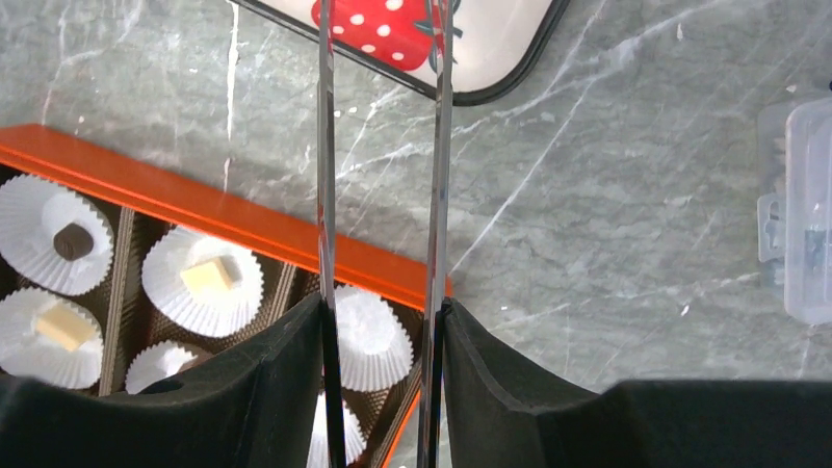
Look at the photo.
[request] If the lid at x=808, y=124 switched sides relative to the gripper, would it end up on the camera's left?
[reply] yes
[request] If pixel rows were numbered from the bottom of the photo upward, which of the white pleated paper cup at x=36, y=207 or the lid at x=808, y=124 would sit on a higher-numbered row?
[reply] the lid
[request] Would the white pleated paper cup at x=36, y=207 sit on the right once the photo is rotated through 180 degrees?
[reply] yes
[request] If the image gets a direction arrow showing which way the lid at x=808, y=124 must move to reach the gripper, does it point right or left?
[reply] left
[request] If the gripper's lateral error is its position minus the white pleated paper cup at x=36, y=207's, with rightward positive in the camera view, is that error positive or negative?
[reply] positive
